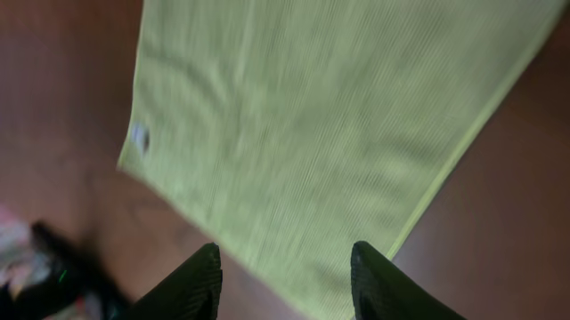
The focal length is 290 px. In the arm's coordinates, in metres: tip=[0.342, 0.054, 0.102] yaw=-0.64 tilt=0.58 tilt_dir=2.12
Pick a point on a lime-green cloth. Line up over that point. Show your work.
Lime-green cloth: pixel (315, 102)
Going straight down, the gripper lands at: (374, 178)
Error right in the image ≈ -0.044 m
Error up in the image ≈ 0.049 m
Image right, in the arm's axes = (cos(yaw), sin(yaw)) = (cos(-0.64), sin(-0.64)) = (0.802, -0.597)
Image up, in the arm's axes = (-sin(yaw), cos(yaw)) = (0.597, 0.802)
Move = error right × image right + error up × image up = -0.044 × (0.802, -0.597) + 0.049 × (0.597, 0.802) = (-0.006, 0.066) m
Goal = tip + move = (0.342, 0.054) + (-0.006, 0.066) = (0.336, 0.120) m
Length of the move = √((-0.006)² + 0.066²) = 0.066 m
Lined up before moving (within 0.02 m)? 0.066 ≥ 0.02, so no
